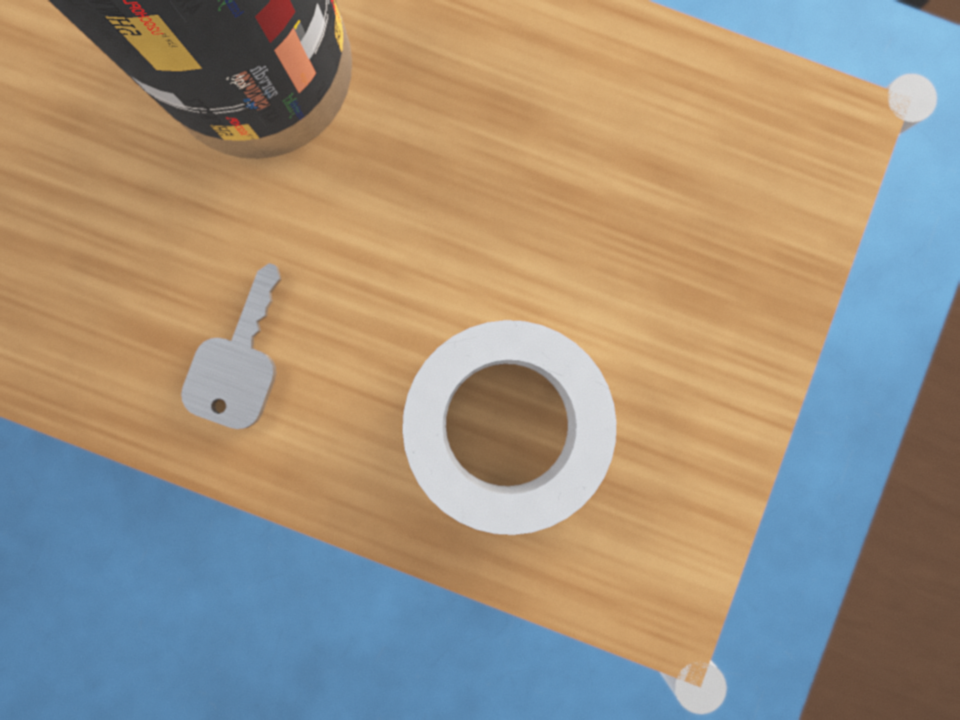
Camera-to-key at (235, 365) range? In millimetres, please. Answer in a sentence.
As far as I can tell, the key at (235, 365) is 207mm from the camera.
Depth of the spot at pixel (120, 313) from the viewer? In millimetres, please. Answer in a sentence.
From the lens, the spot at pixel (120, 313) is about 212mm away.
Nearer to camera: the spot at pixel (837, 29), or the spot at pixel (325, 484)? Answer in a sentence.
Checking the spot at pixel (837, 29) against the spot at pixel (325, 484), the one with less depth is the spot at pixel (325, 484).
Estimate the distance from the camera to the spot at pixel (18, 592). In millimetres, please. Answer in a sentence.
In this image, the depth of the spot at pixel (18, 592) is roughly 531mm.
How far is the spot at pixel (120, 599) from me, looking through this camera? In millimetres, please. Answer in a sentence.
Seen from the camera, the spot at pixel (120, 599) lies at a depth of 530mm.
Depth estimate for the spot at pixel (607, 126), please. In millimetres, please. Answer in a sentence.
In camera coordinates, the spot at pixel (607, 126) has a depth of 214mm.
